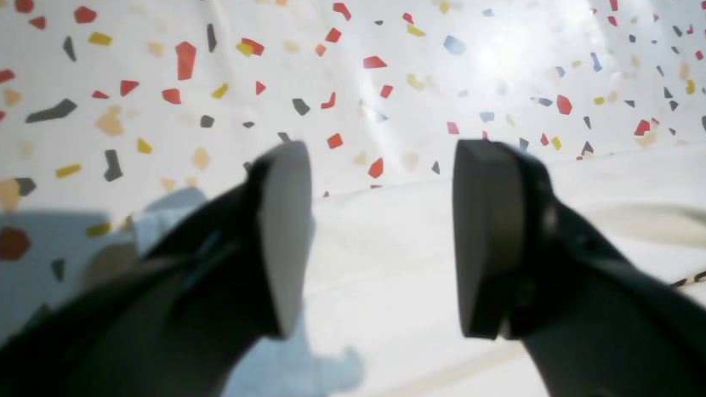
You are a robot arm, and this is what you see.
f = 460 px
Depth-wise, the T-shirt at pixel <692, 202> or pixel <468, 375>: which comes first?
pixel <468, 375>
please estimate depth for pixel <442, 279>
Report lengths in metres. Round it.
0.24 metres
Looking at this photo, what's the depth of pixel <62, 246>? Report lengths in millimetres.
204 millimetres
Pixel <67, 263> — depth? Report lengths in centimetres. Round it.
20 centimetres
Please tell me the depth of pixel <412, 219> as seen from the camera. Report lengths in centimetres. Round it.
24 centimetres
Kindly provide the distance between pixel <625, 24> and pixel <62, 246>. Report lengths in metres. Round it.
0.37 metres
